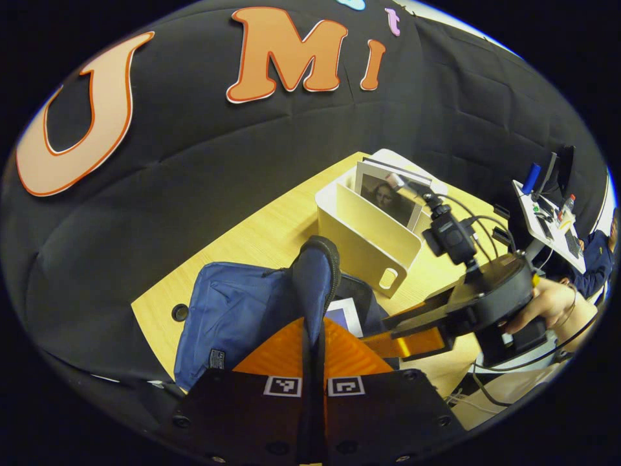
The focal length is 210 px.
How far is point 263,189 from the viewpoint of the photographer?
0.609 meters

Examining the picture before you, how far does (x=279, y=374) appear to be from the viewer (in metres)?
0.071

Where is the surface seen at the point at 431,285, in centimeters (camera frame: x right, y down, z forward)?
(31.0, 15.0, 44.7)

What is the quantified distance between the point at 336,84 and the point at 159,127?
1.670 feet

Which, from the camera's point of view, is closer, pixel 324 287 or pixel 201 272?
pixel 324 287

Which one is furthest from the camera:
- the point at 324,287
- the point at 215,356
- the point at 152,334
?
the point at 152,334

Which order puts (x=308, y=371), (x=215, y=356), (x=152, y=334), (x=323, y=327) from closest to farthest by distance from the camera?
(x=308, y=371)
(x=323, y=327)
(x=215, y=356)
(x=152, y=334)

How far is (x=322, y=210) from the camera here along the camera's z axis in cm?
40.6

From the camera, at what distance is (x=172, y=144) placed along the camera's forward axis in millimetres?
285

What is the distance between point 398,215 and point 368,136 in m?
0.704

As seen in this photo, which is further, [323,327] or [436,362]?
[436,362]

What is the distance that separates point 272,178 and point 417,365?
682 millimetres

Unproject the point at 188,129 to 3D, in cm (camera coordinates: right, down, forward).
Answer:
(-22.3, -22.0, 28.9)

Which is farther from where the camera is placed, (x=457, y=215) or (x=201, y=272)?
(x=457, y=215)

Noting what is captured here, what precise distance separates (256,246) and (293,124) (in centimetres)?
40.5

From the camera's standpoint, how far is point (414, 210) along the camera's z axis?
15.83 inches

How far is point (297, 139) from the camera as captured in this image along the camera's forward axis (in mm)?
559

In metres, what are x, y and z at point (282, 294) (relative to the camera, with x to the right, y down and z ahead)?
(-0.050, 0.124, 0.354)

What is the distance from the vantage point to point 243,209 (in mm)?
597

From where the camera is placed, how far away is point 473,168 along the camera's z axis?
1.023 m

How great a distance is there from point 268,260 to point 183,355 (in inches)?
13.72

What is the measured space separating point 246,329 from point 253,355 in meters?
0.256

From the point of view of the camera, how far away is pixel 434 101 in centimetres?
89.2
